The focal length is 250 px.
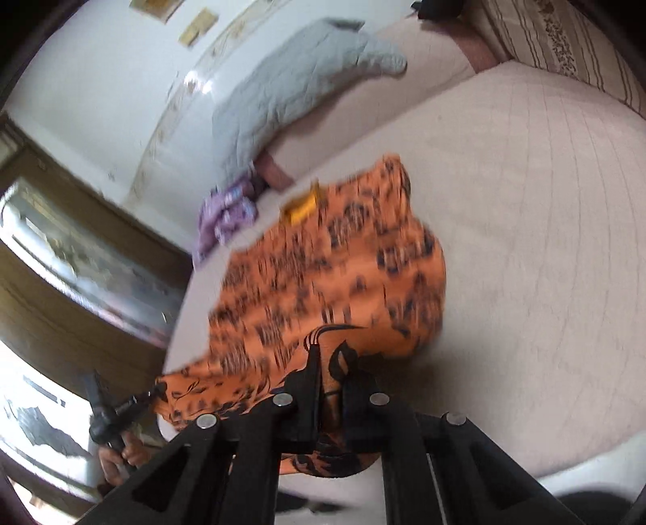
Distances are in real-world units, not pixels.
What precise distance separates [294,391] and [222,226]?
0.799 m

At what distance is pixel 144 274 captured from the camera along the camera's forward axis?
1100mm

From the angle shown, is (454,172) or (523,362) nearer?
(523,362)

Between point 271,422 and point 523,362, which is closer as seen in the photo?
point 271,422

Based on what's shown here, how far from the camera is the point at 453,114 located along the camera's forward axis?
1.253 ft

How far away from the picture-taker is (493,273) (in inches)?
7.92

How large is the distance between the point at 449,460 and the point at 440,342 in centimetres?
17.0

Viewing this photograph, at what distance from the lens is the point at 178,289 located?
123.5 cm

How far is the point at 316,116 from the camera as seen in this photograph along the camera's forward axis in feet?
1.915

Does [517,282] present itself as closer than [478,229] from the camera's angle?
Yes

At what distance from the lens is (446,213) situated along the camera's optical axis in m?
0.283

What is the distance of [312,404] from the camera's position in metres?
0.076

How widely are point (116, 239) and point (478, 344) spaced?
1580mm

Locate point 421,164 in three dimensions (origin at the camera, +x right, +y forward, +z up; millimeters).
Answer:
(161, 369, 202)

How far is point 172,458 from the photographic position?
1.84 inches

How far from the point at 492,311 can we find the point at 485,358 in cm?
4.3

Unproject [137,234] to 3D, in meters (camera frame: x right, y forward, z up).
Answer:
(-1.108, 1.116, 0.283)
